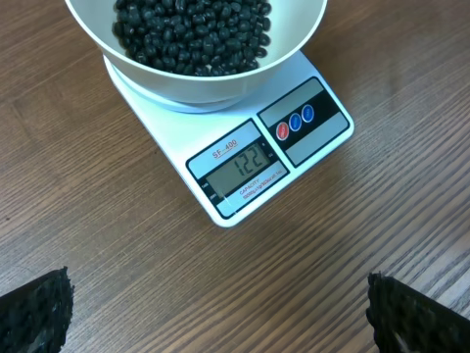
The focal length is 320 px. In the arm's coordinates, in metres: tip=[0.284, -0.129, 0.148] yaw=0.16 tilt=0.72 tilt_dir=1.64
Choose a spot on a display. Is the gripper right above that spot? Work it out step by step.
Display: at (251, 161)
Spot straight below the gripper: (208, 272)
Offset right in the picture ~ 0.031 m
Offset up in the picture ~ 0.087 m
Picture right, in the arm's axes = (cos(yaw), sin(yaw)) = (cos(0.16), sin(0.16)) = (0.987, 0.159)
Picture up, in the arm's axes = (-sin(yaw), cos(yaw)) = (-0.159, 0.987)
Move = offset right * picture right + offset up * picture up = 0.031 * (0.987, 0.159) + 0.087 * (-0.159, 0.987) = (0.017, 0.091) m
Goal = tip + move = (0.284, -0.129) + (0.017, 0.091) = (0.301, -0.038) m
Distance to move = sqrt(0.017**2 + 0.091**2) = 0.093 m
Lined up (within 0.02 m)? 0.093 >= 0.02, so no
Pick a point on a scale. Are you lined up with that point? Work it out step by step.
Scale: at (242, 143)
Spot straight below the gripper: (208, 272)
Offset right in the picture ~ 0.024 m
Offset up in the picture ~ 0.100 m
Picture right, in the arm's axes = (cos(yaw), sin(yaw)) = (cos(0.16), sin(0.16)) = (0.987, 0.159)
Picture up, in the arm's axes = (-sin(yaw), cos(yaw)) = (-0.159, 0.987)
Move = offset right * picture right + offset up * picture up = 0.024 * (0.987, 0.159) + 0.100 * (-0.159, 0.987) = (0.008, 0.103) m
Goal = tip + move = (0.284, -0.129) + (0.008, 0.103) = (0.292, -0.026) m
Distance to move = sqrt(0.008**2 + 0.103**2) = 0.103 m
Lined up (within 0.02 m)? 0.103 >= 0.02, so no
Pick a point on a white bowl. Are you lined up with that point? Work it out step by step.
White bowl: at (297, 15)
Spot straight below the gripper: (208, 272)
Offset right in the picture ~ 0.057 m
Offset up in the picture ~ 0.181 m
Picture right, in the arm's axes = (cos(yaw), sin(yaw)) = (cos(0.16), sin(0.16)) = (0.987, 0.159)
Picture up, in the arm's axes = (-sin(yaw), cos(yaw)) = (-0.159, 0.987)
Move = offset right * picture right + offset up * picture up = 0.057 * (0.987, 0.159) + 0.181 * (-0.159, 0.987) = (0.027, 0.188) m
Goal = tip + move = (0.284, -0.129) + (0.027, 0.188) = (0.311, 0.059) m
Distance to move = sqrt(0.027**2 + 0.188**2) = 0.190 m
Lined up (within 0.02 m)? 0.190 >= 0.02, so no
